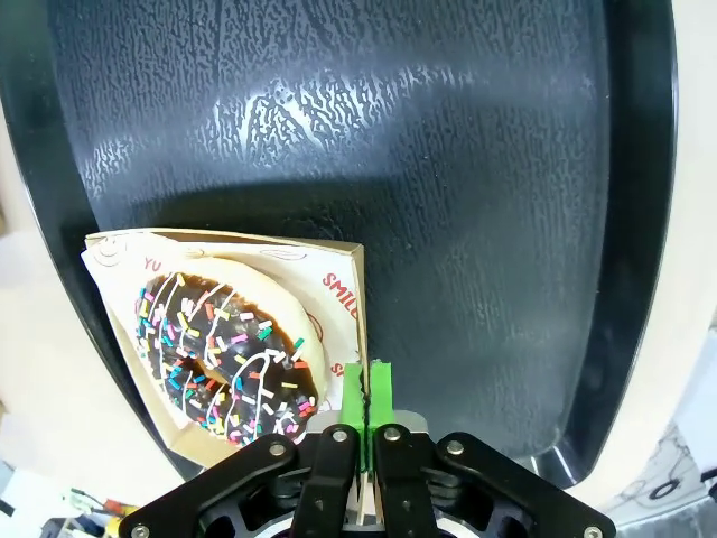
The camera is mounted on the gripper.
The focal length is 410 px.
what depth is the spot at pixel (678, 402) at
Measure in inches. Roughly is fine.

9 in

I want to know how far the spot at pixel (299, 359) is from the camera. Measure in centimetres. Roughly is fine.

14 cm

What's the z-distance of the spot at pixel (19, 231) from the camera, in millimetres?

189 mm

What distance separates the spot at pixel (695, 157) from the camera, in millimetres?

142 mm

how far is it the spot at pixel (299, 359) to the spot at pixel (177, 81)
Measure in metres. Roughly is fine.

0.12 m

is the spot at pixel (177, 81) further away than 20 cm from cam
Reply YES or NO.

NO

